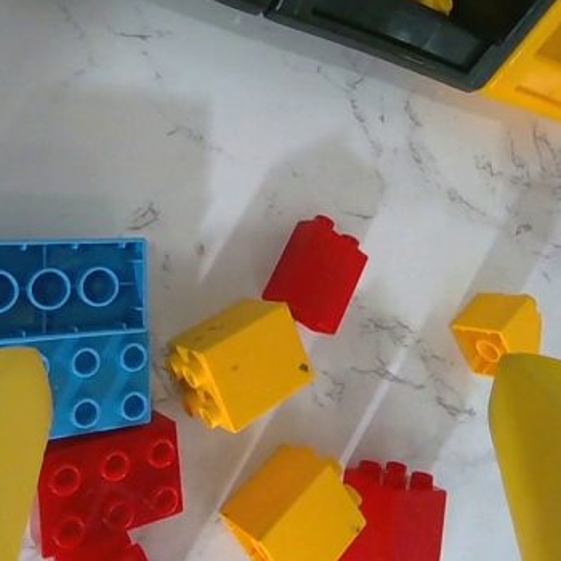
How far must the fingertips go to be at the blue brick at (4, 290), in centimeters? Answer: 13 cm in a straight line.
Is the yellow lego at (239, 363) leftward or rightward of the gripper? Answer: Confirmed: left.
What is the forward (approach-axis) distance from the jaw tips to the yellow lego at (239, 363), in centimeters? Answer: 9 cm ahead.
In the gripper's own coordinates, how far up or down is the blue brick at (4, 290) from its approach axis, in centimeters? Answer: For the arm to point straight at the blue brick at (4, 290), its up/down shift in the gripper's own frame is 5 cm down.
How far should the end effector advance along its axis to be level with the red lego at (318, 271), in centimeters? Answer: The red lego at (318, 271) is 14 cm ahead.
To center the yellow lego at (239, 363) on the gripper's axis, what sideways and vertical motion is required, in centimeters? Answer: It's 1 cm left and 9 cm down in the gripper's frame.
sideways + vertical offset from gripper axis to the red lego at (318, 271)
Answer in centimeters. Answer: In the gripper's frame, pointing the fingers straight at the red lego at (318, 271) calls for a shift of 2 cm right and 9 cm down.
